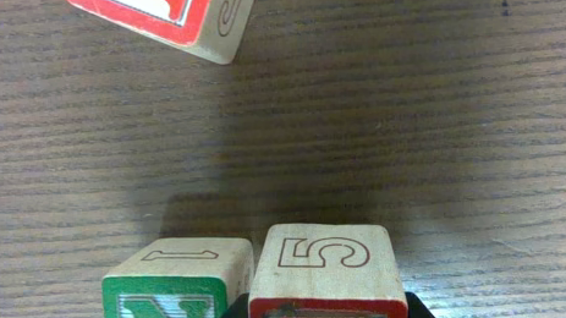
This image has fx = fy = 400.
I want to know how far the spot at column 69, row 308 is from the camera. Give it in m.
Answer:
0.130 m.
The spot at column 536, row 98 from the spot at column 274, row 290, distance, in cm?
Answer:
8.9 cm.
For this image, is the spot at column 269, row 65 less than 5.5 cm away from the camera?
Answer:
No.
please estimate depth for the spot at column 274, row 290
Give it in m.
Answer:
0.073 m.
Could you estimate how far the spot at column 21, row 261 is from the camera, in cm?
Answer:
13.0 cm.
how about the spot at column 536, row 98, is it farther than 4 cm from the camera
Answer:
Yes.
